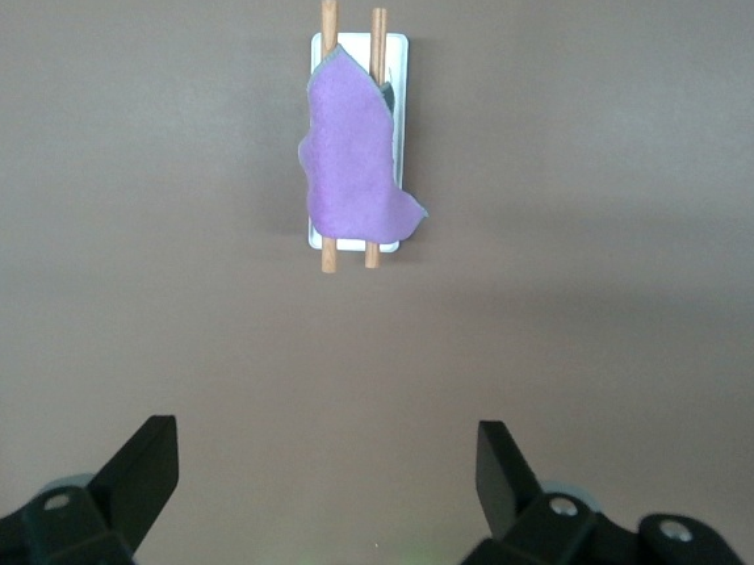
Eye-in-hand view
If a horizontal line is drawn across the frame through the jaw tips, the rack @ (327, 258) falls above it.
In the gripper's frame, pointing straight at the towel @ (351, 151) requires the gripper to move up.
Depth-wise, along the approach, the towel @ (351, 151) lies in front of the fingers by 30.3 cm.
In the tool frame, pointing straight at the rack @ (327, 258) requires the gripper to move up.
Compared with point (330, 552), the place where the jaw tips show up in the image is higher.
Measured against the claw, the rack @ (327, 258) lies left.
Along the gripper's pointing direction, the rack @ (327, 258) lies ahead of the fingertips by 31.7 cm.
